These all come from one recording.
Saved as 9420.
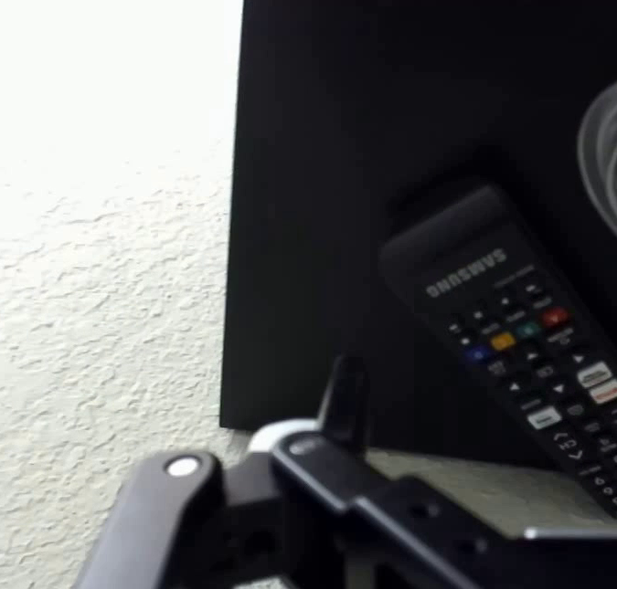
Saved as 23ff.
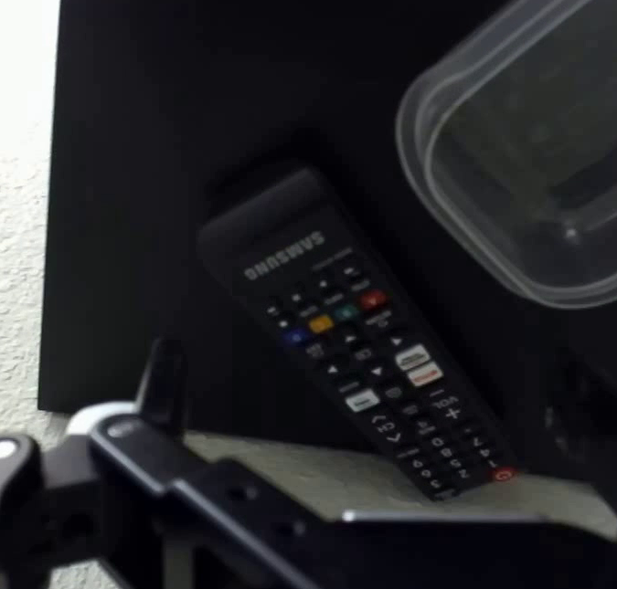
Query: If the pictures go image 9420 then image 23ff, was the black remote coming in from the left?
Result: no
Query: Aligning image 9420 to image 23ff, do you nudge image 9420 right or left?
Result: left
